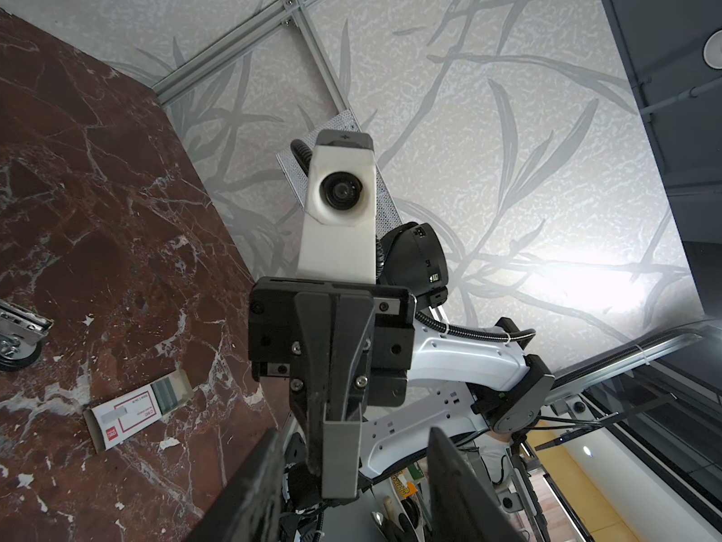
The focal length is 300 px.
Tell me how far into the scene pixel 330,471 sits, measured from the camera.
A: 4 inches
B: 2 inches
A
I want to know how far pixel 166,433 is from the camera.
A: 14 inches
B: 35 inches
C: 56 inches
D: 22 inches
A
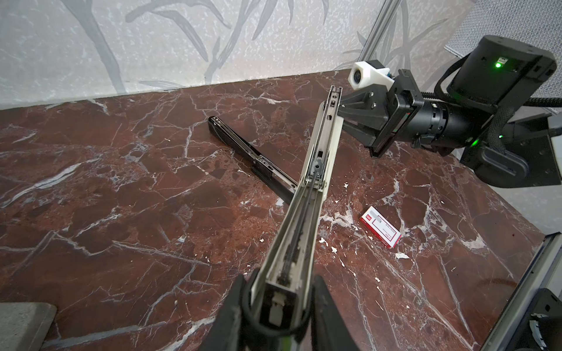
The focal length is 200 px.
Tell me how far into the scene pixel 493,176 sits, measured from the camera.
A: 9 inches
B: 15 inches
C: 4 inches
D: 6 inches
A
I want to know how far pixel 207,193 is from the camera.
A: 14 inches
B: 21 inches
A
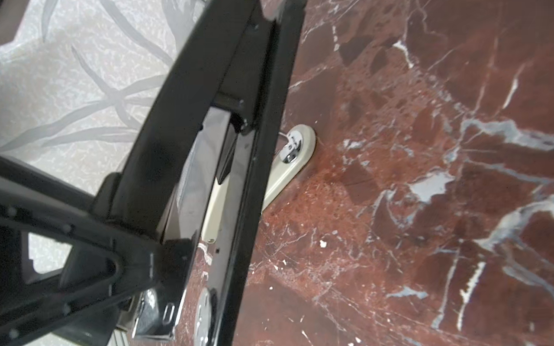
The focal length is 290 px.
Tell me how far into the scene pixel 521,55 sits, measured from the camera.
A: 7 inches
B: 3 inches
A
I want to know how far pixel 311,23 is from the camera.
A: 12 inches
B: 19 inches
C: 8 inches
A
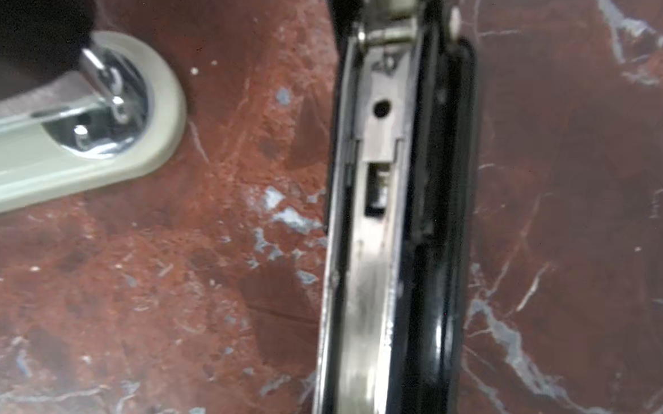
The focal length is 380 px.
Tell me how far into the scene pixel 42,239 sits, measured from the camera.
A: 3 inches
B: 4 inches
B
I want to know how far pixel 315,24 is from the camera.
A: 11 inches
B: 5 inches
B
